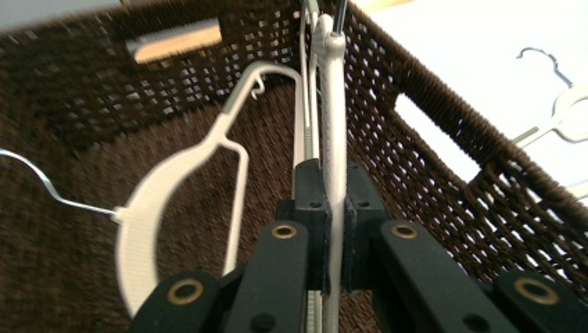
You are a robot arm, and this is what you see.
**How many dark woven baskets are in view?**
One

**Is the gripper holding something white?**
Yes, it is.

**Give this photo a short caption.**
Gripper handling white hangers over a woven basket

**Of the point at (297,232) and the point at (559,193), which one is farther from the camera? Answer in a sentence.**
The point at (559,193) is further away.

